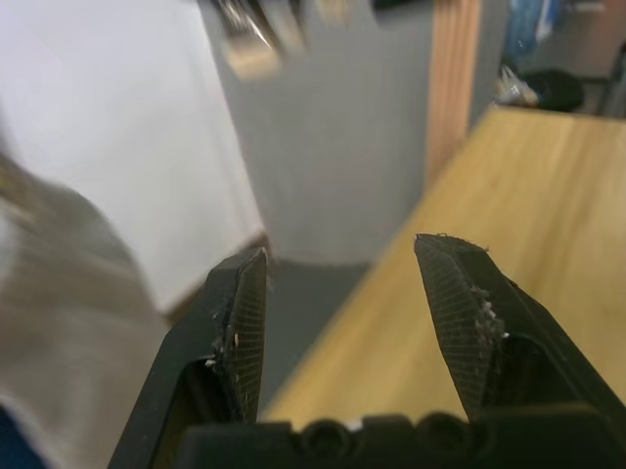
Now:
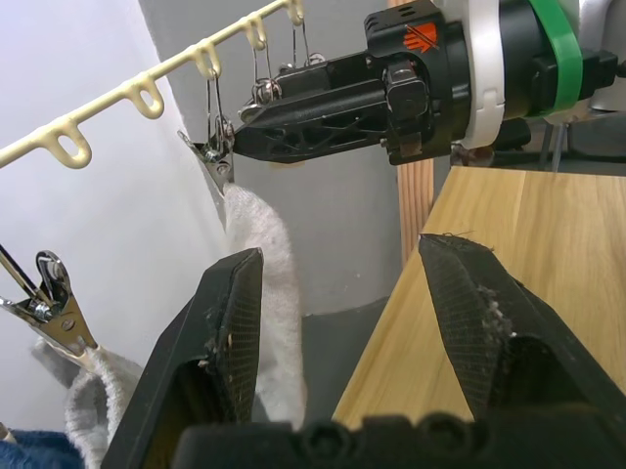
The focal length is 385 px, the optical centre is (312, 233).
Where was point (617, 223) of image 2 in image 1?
out of view
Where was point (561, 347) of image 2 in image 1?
on the gripper
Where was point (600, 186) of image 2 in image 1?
out of view
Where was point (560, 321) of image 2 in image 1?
on the gripper
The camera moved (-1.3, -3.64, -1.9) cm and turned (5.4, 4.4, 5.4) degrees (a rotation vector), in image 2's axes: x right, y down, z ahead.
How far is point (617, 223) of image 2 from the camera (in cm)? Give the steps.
Same point in image 1: out of view, so can't triangulate
Depth: about 40.4 cm
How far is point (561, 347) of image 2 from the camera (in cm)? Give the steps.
Same point in image 1: it moves with the camera, so can't triangulate
Depth: about 6.3 cm
